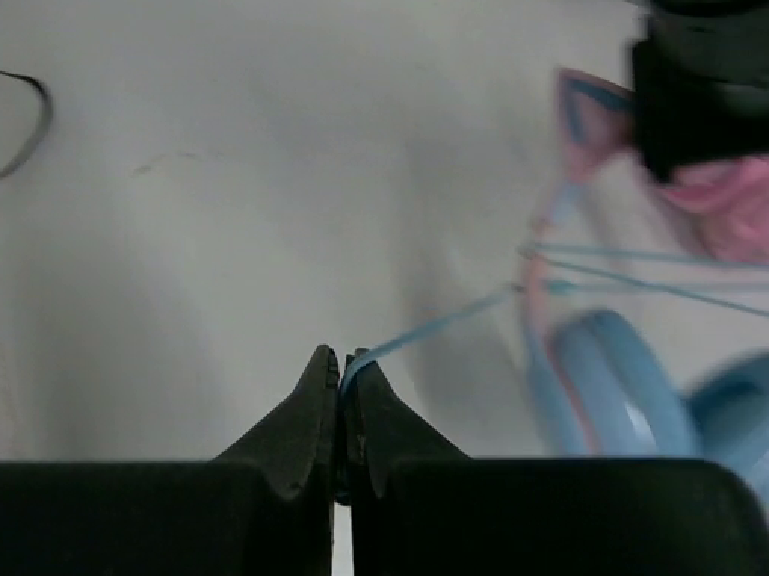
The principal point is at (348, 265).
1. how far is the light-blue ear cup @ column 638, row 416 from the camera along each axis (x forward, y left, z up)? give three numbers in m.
(0.257, -0.126, -0.066)
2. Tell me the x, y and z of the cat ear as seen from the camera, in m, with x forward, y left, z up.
(0.284, -0.118, 0.075)
